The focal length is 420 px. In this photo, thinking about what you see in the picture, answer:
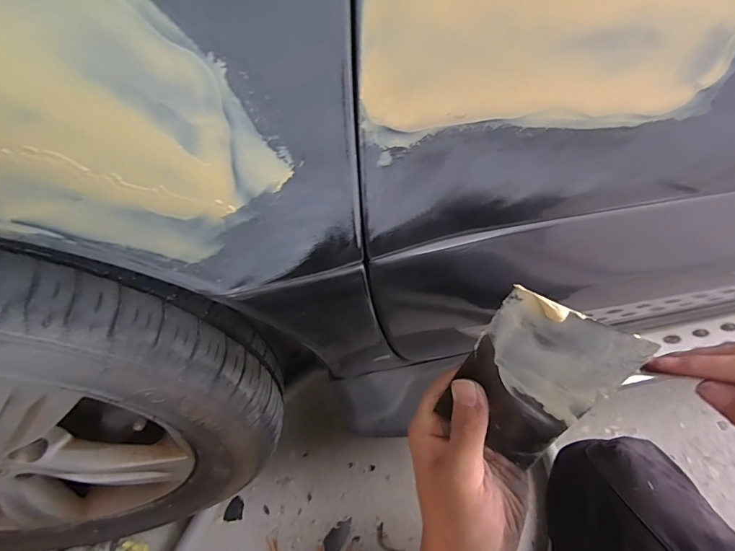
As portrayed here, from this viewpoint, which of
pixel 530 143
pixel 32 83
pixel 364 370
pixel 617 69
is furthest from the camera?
pixel 364 370

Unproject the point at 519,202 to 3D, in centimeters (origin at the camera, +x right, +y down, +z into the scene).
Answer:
(11.7, -5.6, 32.5)

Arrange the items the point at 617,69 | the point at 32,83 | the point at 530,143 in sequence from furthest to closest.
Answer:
the point at 530,143, the point at 617,69, the point at 32,83

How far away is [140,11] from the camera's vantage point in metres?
0.178

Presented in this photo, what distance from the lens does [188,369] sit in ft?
1.319

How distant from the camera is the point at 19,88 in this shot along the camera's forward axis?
0.594 ft

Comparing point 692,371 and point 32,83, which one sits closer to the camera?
point 32,83

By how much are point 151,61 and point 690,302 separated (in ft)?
2.520

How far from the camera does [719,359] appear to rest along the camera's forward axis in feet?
0.779

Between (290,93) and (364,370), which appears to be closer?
(290,93)

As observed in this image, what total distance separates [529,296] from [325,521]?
68.7 cm

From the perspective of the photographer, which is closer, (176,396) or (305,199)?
(305,199)

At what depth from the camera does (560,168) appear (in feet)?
0.997

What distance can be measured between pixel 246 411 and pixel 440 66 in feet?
1.326

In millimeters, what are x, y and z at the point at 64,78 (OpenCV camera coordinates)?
(-130, -85, 182)

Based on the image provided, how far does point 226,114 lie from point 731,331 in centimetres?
79.0

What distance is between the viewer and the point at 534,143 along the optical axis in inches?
11.07

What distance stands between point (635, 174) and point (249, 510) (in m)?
0.761

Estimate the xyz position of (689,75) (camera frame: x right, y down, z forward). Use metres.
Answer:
(0.200, -0.124, 0.262)

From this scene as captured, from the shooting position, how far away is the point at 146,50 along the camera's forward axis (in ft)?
0.613

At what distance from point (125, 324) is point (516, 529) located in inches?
13.13

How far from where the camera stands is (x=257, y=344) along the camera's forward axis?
1.642 ft

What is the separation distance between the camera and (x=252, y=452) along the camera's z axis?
54.2cm
